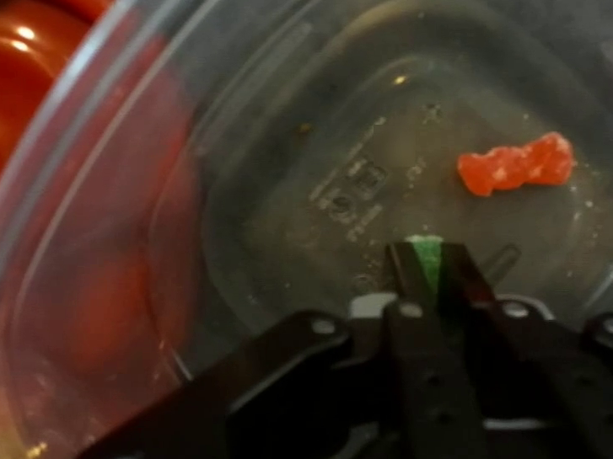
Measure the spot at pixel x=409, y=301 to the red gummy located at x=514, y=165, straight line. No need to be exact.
Approximately 5 cm.

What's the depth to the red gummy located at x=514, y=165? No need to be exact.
Approximately 16 cm.

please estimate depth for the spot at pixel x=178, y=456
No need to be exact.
Approximately 9 cm.

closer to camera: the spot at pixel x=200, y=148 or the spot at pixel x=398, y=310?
The spot at pixel x=398, y=310.

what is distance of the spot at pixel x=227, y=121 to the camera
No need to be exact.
Approximately 16 cm.

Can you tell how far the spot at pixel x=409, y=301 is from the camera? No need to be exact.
Approximately 13 cm.

